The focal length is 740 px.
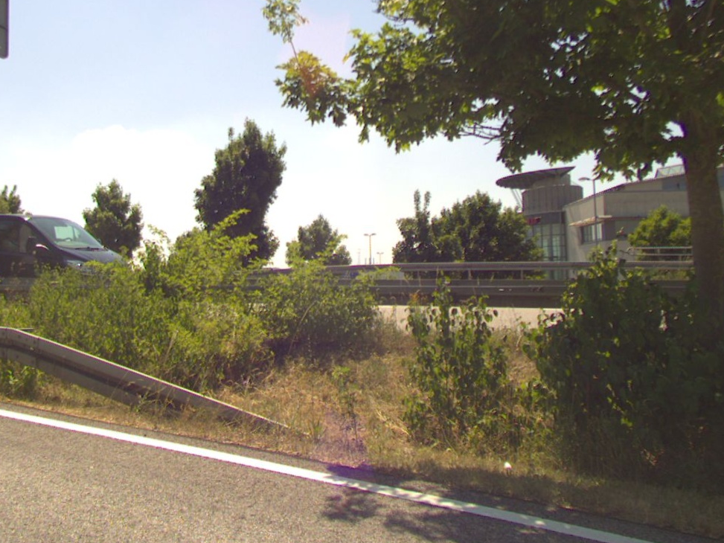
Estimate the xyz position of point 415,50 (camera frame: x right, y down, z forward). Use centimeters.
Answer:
(34, -142, 493)

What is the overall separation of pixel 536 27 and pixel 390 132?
154 cm

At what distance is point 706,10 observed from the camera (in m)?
5.61

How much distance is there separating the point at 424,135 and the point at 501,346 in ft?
8.75

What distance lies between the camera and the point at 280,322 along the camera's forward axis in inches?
331

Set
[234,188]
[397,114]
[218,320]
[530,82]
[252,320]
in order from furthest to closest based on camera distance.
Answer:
[234,188] > [252,320] > [218,320] > [530,82] > [397,114]

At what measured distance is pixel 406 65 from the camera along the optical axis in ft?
15.6

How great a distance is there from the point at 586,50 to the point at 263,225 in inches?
1219

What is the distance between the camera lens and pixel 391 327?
27.5ft

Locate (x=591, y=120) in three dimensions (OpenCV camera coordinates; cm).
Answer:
(163, -108, 565)

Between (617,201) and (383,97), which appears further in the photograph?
(617,201)

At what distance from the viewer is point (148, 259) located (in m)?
9.07

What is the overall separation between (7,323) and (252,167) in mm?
26866

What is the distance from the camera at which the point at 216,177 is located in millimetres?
34768

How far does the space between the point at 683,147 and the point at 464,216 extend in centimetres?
4119

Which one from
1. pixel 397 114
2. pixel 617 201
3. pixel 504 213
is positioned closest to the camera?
pixel 397 114

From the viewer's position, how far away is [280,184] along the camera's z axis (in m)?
36.5

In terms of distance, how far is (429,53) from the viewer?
16.1 feet

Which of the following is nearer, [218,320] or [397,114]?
[397,114]

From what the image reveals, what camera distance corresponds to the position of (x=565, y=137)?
5819 millimetres

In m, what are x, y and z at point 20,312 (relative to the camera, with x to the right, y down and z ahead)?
(-4.10, 0.51, 8.48)

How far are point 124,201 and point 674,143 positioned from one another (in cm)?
4755
